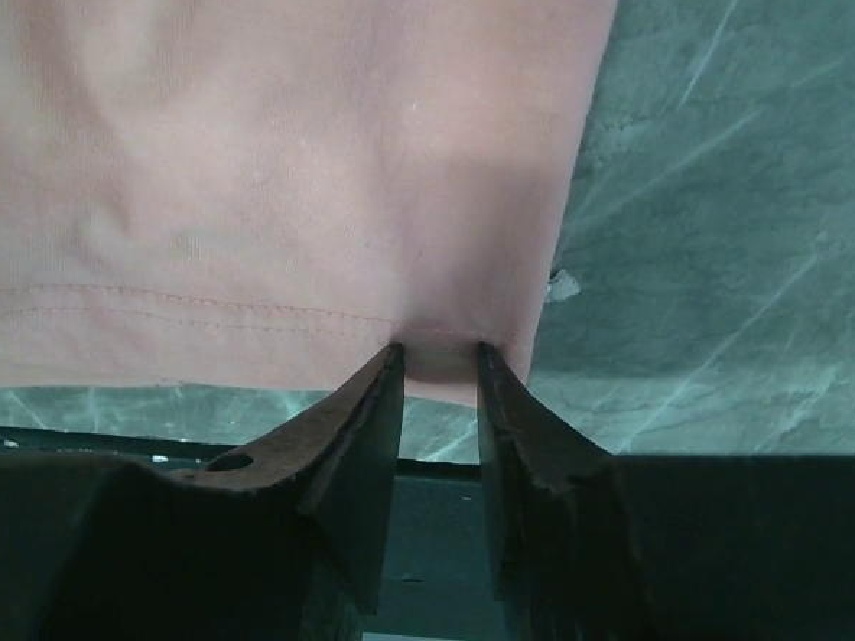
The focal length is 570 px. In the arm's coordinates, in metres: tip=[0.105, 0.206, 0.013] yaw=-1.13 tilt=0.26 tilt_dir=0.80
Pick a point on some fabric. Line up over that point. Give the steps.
Fabric: pixel (272, 163)
Spot straight below the gripper: (439, 360)
Error right in the picture ~ -0.034 m
Error up in the picture ~ 0.055 m
Picture right, in the arm's axes = (cos(yaw), sin(yaw)) = (cos(-1.13), sin(-1.13)) = (0.427, -0.904)
Picture up, in the arm's axes = (-sin(yaw), cos(yaw)) = (0.904, 0.427)
Move = error right * picture right + error up * picture up = -0.034 * (0.427, -0.904) + 0.055 * (0.904, 0.427) = (0.035, 0.054) m
Goal = tip + move = (0.105, 0.206) + (0.035, 0.054) = (0.140, 0.260) m
Distance to move = sqrt(0.035**2 + 0.054**2) = 0.064 m
Already lined up (within 0.02 m)? 0.064 >= 0.02, so no
